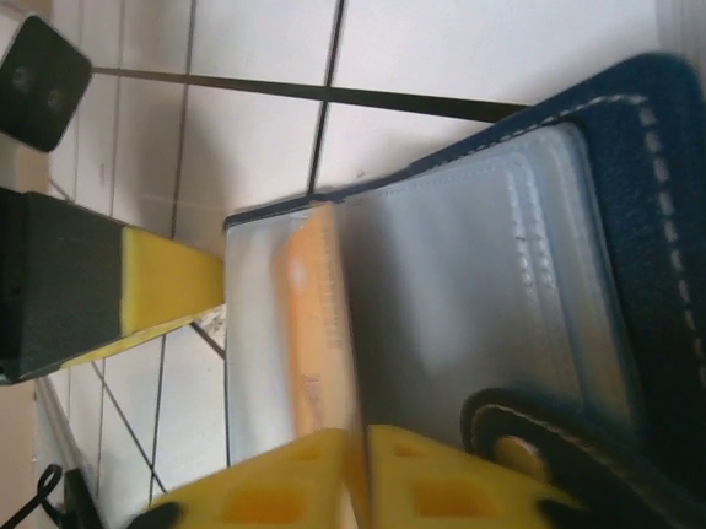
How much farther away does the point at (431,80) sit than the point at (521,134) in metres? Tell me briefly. by 0.023 metres
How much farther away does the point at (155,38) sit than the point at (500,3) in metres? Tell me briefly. by 0.138 metres
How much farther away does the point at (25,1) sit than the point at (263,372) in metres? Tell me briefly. by 0.284 metres
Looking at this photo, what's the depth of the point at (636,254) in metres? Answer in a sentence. The camera is 0.071 metres from the point at (636,254).
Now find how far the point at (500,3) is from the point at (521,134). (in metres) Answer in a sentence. I'd say 0.029 metres.
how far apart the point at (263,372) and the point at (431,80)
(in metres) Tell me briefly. Roughly 0.097 metres.
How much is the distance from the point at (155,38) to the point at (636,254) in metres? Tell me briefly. ~0.237 metres
